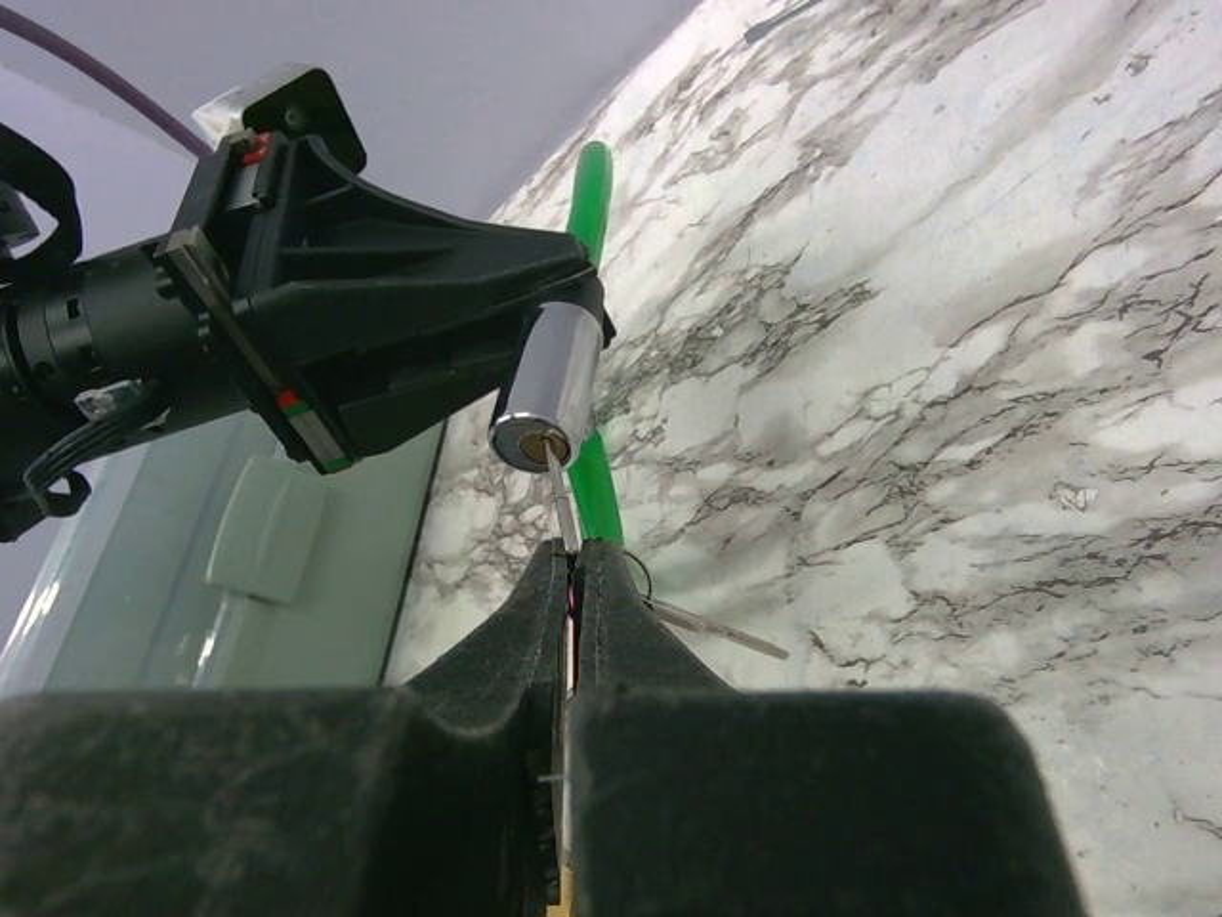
For which would a laser rangefinder at the camera measure a shorter light flight time: the cylinder at (545, 402) or the green tube at (596, 172)?
(A) the cylinder
(B) the green tube
(A)
If the items were listed from top to bottom as they appear in the image, would the green tube at (596, 172) come before the cylinder at (545, 402)?
(A) no
(B) yes
(B)
If the gripper always grabs whichever remaining object is closest to the camera, would it grab the cylinder at (545, 402) earlier than the green tube at (596, 172)?
(A) no
(B) yes
(B)
